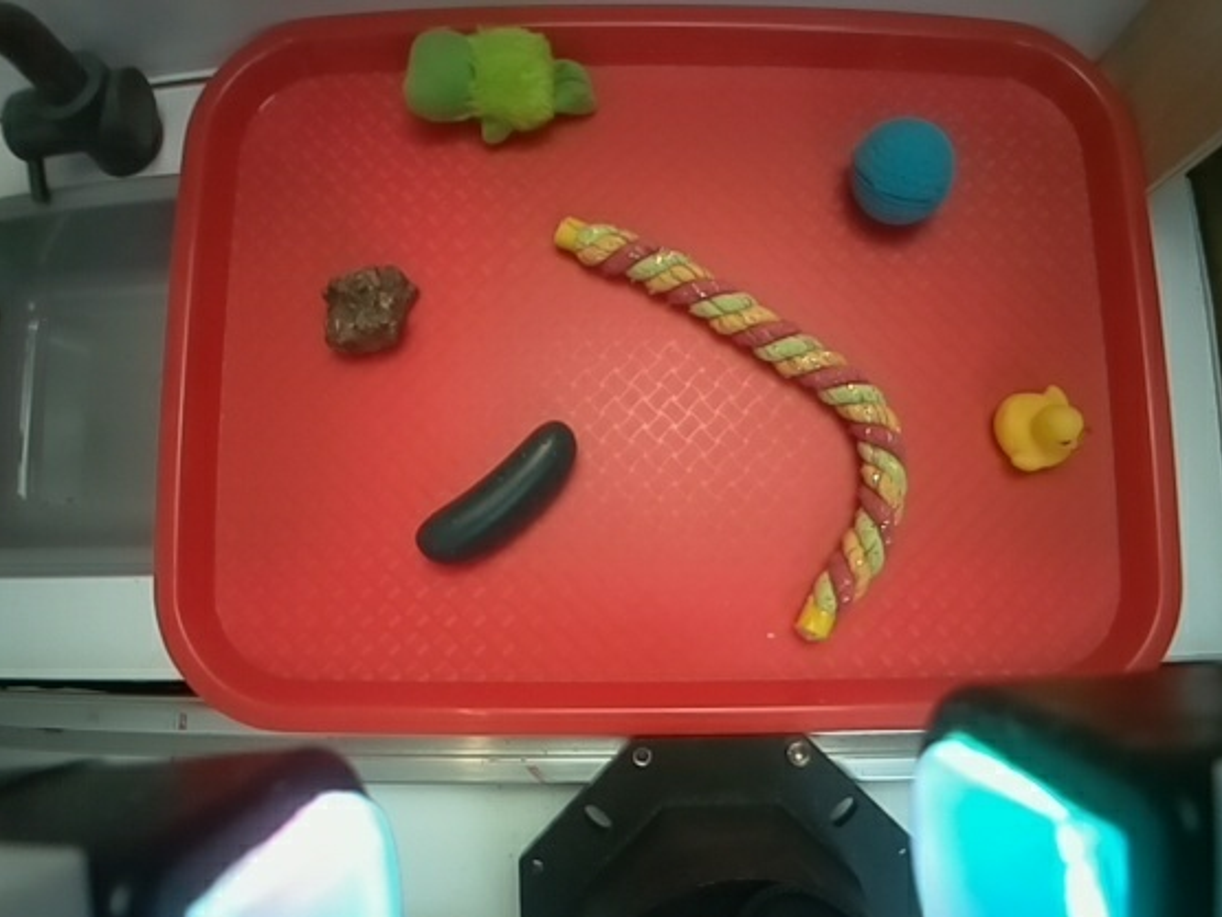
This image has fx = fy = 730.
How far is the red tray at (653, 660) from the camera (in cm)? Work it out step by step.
Real size ≈ 40.4 cm
Opposite edges: (165, 371), (1163, 371)
Size in pixels = 1163 - 165 = 998 px
Distance from the camera = focal length · real size / size in pixels = 730 · 40.4 / 998 = 29.6 cm
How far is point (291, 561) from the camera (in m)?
0.28
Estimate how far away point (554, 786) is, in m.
0.28
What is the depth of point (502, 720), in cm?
27.1
